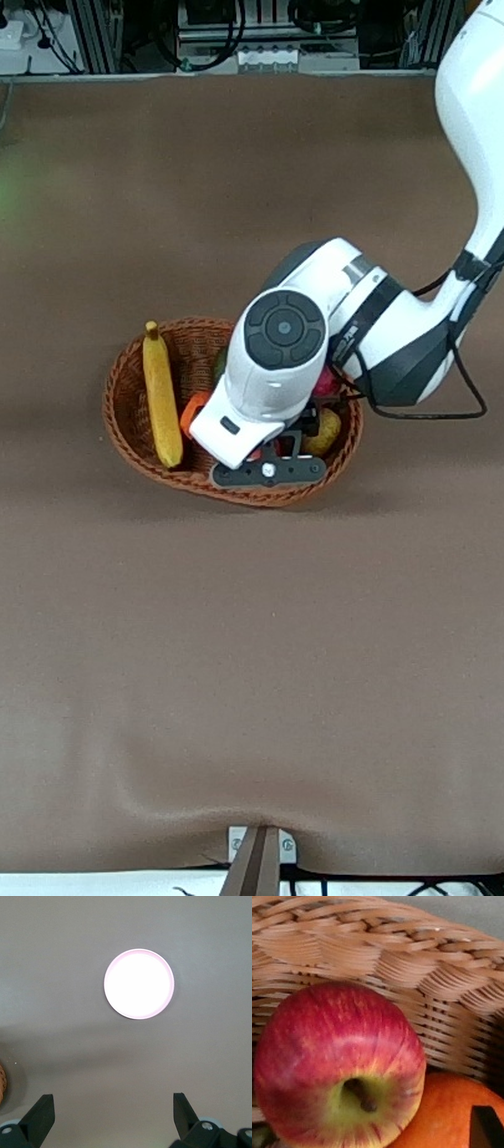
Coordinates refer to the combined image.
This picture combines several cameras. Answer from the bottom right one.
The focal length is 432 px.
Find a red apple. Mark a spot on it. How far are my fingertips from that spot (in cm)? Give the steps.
Where the fingertips would meet: pixel (343, 1130), depth ≈ 16.4 cm
Red apple: pixel (340, 1069), depth ≈ 15.7 cm
Ahead = object depth - fingertip depth = 15.7 - 16.4 = -0.7 cm
Right of the fingertips ≈ -0.1 cm
Down from the fingertips ≈ -2.5 cm
Straight-line distance = √(ahead² + right² + down²) = √((-0.7)² + (-0.1)² + (-2.5)²) = 2.6 cm
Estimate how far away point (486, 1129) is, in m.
0.13
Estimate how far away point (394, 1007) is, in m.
0.18
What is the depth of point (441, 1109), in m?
0.18
